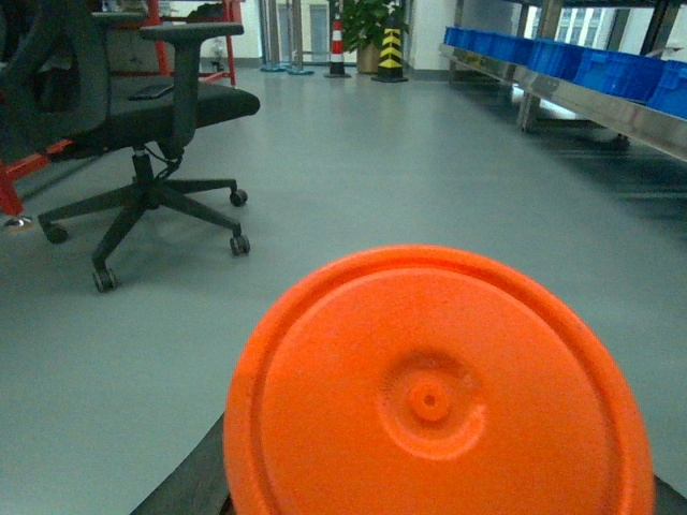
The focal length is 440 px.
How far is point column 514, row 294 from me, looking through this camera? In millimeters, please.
Around 70 millimeters.
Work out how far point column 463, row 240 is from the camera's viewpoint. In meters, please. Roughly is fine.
About 1.39 meters from the camera.
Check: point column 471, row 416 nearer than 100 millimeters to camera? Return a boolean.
True
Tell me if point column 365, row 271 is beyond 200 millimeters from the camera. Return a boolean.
False
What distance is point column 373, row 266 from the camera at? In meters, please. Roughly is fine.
Roughly 0.07 meters from the viewpoint.
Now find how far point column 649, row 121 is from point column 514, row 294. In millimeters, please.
About 1688 millimeters.
